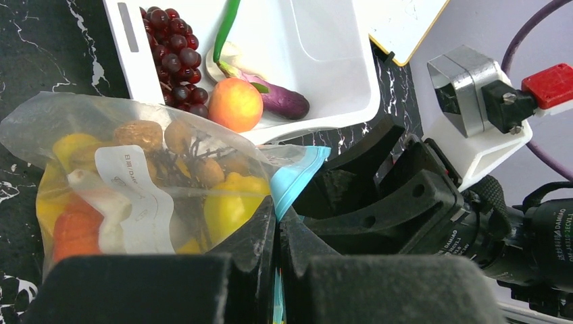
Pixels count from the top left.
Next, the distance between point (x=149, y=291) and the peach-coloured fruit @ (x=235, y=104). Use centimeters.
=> 33.1
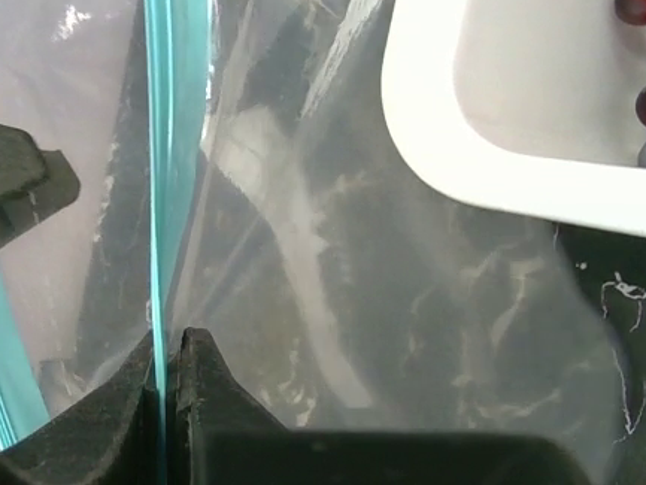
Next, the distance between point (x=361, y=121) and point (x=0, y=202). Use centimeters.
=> 23.6
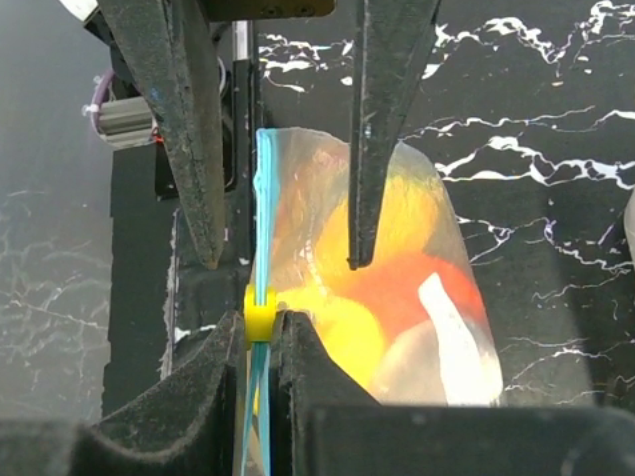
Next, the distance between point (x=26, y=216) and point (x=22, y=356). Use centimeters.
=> 12.7
